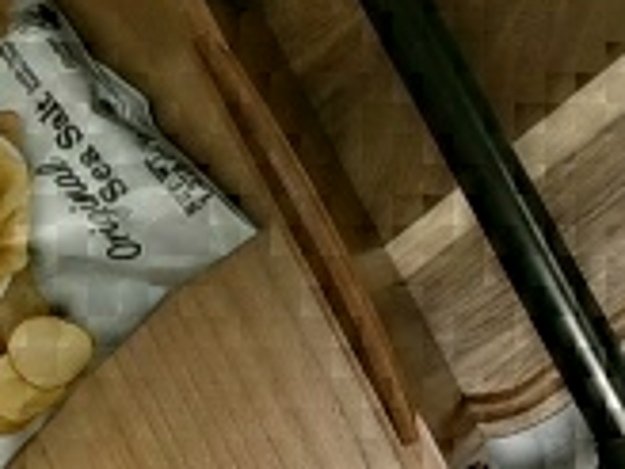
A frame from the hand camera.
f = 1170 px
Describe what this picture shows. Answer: A tilted, blurry view shows a silvery-white Original Sea Salt chip bag on a light brown wooden surface, with a long black bar on the right.
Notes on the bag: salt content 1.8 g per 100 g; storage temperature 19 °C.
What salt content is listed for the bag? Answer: The bag's listed salt content is 1.8 g per 100 g.
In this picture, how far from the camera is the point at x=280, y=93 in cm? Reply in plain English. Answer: That's 39.6 centimeters.
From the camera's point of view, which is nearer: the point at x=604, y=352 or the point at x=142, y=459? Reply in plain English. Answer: The point at x=604, y=352 is the nearer one.
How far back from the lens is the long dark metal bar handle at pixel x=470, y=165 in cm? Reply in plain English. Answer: Roughly 37.3 centimeters.
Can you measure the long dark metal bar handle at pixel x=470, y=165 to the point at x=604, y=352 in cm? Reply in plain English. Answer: Best guess: 7.3 centimeters.
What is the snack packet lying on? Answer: The snack packet is lying on a light brown wooden surface.
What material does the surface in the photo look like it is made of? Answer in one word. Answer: Wood
